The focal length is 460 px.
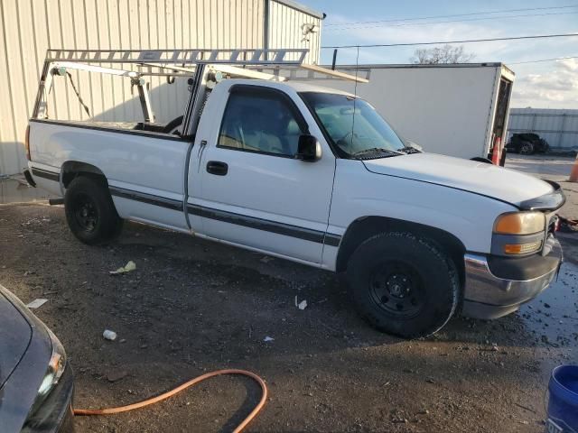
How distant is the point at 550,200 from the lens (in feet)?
10.8

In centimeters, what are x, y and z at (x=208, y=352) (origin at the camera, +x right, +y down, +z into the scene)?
(-58, 97, 326)

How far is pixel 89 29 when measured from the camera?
9391 millimetres

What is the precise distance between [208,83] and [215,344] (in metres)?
2.44

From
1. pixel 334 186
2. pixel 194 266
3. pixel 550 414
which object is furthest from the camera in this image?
pixel 194 266

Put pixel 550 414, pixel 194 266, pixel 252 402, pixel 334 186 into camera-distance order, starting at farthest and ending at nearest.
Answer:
pixel 194 266, pixel 334 186, pixel 252 402, pixel 550 414

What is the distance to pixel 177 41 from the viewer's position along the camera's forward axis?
11.4 meters

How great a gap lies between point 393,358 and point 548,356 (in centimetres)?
121

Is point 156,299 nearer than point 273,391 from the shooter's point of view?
No

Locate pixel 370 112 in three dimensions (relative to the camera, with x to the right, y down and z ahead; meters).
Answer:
(0.81, -1.04, 4.54)

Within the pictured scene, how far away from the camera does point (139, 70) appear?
7.91 m

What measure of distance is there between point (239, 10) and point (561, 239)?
34.0ft

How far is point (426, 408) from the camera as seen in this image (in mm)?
2779

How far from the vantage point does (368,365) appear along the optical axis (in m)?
3.19

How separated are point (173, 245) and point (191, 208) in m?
1.36

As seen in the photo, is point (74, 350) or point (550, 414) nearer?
point (550, 414)

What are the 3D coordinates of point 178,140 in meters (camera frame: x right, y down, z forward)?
(-1.05, -0.73, 4.34)

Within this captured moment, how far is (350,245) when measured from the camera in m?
3.71

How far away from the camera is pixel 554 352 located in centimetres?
350

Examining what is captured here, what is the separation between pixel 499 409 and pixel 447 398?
307 mm

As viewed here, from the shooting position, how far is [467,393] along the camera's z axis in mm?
2939

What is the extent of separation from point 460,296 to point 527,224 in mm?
685

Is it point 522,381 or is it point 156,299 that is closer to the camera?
point 522,381
